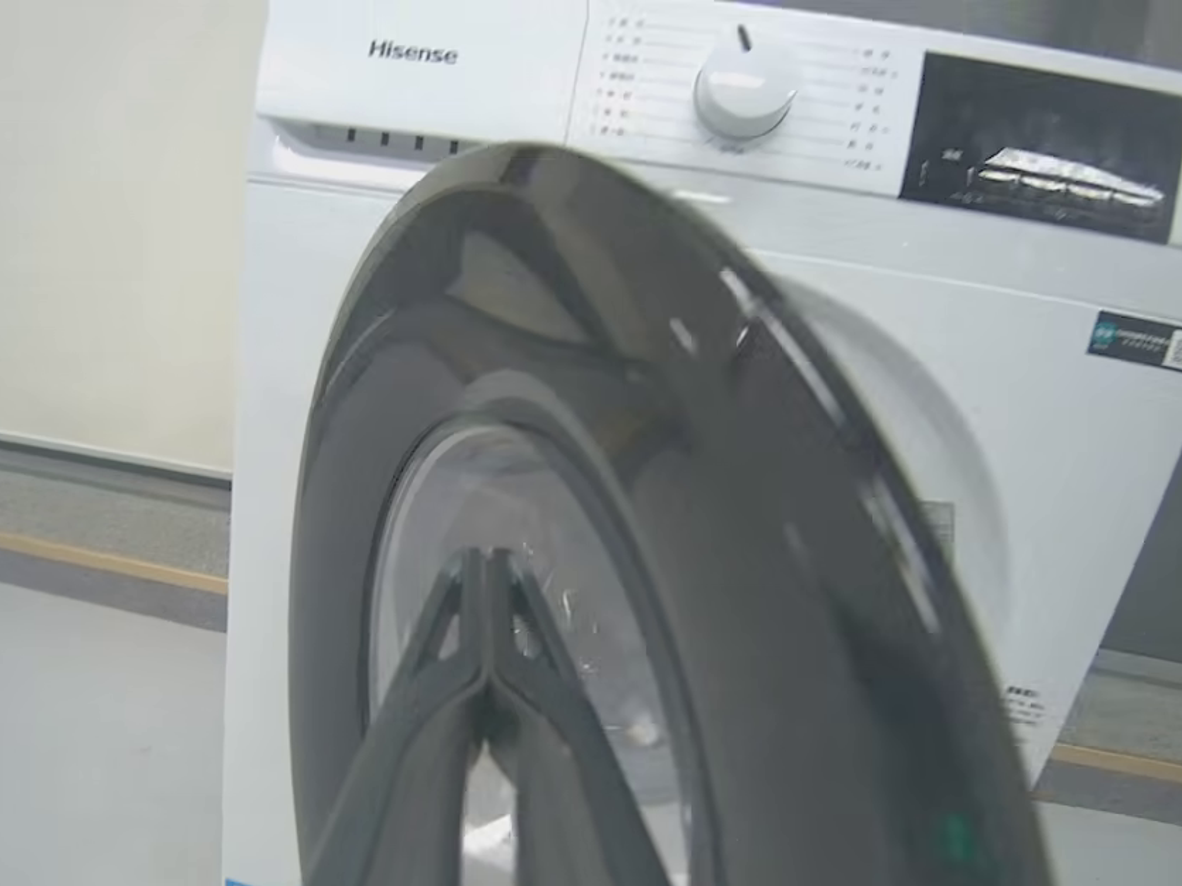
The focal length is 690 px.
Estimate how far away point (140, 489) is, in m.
1.398
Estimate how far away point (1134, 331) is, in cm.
37.7
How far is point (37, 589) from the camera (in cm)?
124.7
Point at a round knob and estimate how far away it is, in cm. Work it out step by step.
Position in the image: (745, 86)
Opposite edges: (702, 65), (788, 109)
Size in pixels = √((788 - 702)² + (109 - 65)²) = 97 px
True size ≈ 5.2 cm
Distance = focal length × true size / size in pixels = 690 × 5.2 / 97 = 37.0 cm
